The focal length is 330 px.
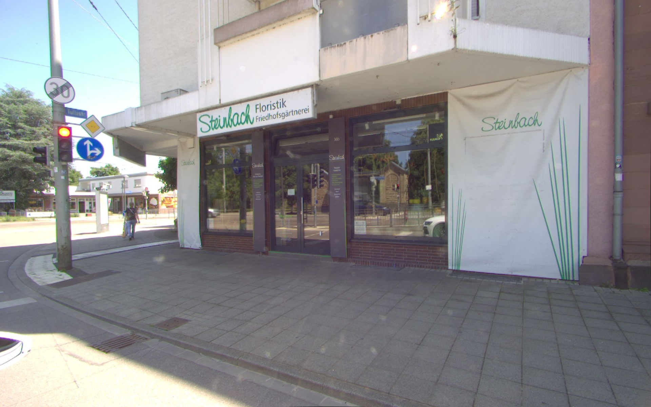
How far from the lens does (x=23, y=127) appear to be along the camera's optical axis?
4843 centimetres

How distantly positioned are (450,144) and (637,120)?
8.59 feet

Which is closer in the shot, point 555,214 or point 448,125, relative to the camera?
point 555,214

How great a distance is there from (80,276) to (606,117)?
408 inches

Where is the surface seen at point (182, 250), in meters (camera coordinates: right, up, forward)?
(-4.22, -1.16, 9.79)

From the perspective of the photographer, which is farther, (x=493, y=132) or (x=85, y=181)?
(x=85, y=181)

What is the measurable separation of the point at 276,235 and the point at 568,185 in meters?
6.21

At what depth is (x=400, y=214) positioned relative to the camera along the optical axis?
805 cm

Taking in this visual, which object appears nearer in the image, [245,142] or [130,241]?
[245,142]

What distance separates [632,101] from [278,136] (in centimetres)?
705

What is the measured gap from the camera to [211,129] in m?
7.09

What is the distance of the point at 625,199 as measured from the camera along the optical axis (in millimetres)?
4889

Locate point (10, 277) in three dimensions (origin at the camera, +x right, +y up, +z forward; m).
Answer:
(-7.08, -1.47, 7.48)

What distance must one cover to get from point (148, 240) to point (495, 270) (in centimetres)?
1232

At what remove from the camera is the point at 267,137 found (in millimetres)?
8490

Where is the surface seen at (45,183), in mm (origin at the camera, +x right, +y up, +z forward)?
(-43022, 3901, 51073)

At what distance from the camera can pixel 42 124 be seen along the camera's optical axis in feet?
164

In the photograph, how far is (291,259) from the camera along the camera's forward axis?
7.85 m

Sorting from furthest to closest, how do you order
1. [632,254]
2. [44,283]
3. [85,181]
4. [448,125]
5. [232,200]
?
[85,181] → [232,200] → [44,283] → [448,125] → [632,254]

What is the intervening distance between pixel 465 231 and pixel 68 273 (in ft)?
28.2

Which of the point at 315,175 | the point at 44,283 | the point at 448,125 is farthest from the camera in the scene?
the point at 315,175

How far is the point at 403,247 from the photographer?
6.79 m

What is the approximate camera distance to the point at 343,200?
287 inches
